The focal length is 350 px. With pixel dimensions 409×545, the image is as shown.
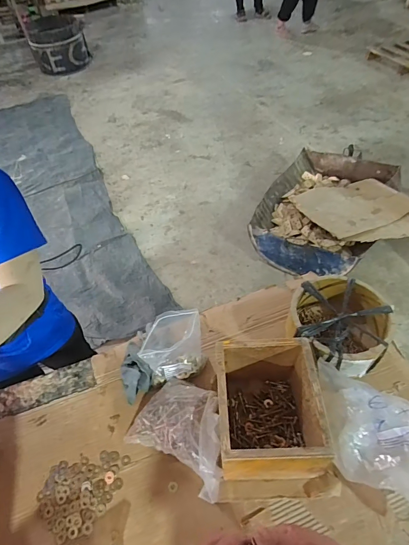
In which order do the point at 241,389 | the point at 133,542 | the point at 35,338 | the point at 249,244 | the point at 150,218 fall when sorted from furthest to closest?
the point at 150,218, the point at 249,244, the point at 35,338, the point at 241,389, the point at 133,542

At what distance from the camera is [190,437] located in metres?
0.627

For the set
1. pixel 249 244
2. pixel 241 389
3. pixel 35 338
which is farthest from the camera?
pixel 249 244

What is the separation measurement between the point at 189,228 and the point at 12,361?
1.409 meters

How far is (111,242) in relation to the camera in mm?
2054

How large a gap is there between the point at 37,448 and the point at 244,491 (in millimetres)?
429

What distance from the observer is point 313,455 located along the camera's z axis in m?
0.536

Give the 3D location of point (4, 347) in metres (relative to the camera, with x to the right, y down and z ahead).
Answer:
(-0.467, 0.176, 0.815)

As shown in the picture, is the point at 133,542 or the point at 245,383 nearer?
the point at 133,542

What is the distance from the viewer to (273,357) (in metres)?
0.705

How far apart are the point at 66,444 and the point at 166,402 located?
0.777 ft

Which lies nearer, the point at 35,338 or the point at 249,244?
the point at 35,338

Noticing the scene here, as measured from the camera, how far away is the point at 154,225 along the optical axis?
84.79 inches

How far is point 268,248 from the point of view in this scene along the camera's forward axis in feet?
5.873

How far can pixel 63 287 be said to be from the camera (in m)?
1.908

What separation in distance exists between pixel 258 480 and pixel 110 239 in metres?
1.661

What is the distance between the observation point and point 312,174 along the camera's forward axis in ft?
7.039

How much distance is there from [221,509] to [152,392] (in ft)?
0.856

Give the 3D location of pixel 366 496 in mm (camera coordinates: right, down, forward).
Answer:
(295, 411, 637)

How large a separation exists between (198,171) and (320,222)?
3.306 ft

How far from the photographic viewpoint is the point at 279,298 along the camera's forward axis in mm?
922

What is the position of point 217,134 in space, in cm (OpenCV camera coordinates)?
(9.8, -104.2, 262.4)
